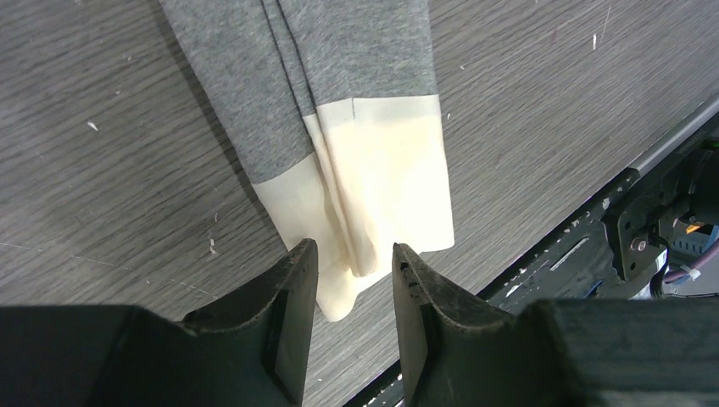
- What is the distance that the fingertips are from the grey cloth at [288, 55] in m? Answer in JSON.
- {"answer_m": 0.08}
